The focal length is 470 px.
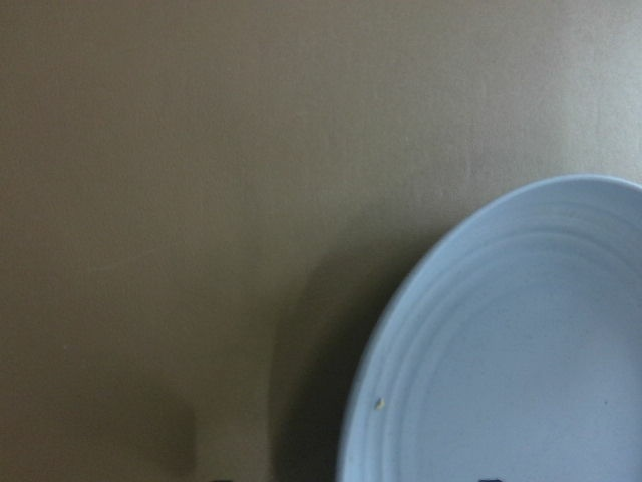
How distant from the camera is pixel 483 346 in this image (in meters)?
0.19

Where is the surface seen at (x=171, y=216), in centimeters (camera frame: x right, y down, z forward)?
(-5.0, -0.9, 15.5)

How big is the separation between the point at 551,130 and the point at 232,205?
0.15 meters

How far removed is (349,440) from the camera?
15.8 cm

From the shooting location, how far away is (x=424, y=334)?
0.584 ft

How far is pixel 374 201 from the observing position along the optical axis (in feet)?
0.60

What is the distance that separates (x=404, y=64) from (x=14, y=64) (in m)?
0.14

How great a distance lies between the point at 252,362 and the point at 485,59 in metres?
0.16

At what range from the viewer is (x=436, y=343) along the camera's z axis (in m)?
0.18

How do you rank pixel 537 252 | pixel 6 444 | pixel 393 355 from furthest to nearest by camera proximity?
pixel 537 252, pixel 393 355, pixel 6 444

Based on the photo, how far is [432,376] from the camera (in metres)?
0.18

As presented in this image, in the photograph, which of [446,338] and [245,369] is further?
[446,338]

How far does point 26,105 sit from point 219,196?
63 millimetres

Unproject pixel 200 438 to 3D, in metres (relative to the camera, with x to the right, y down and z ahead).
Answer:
(-0.041, 0.065, 0.156)

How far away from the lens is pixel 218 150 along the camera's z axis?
0.16 metres

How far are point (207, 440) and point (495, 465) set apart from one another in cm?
12.0

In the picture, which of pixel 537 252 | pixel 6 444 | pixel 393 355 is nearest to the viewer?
pixel 6 444

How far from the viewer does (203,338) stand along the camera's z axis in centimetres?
15.7

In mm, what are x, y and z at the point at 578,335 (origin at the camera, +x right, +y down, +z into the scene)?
(118, 42, 213)

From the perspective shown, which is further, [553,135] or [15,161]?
[553,135]

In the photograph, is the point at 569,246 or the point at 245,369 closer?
the point at 245,369

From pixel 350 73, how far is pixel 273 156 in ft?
0.15

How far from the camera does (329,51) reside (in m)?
0.18
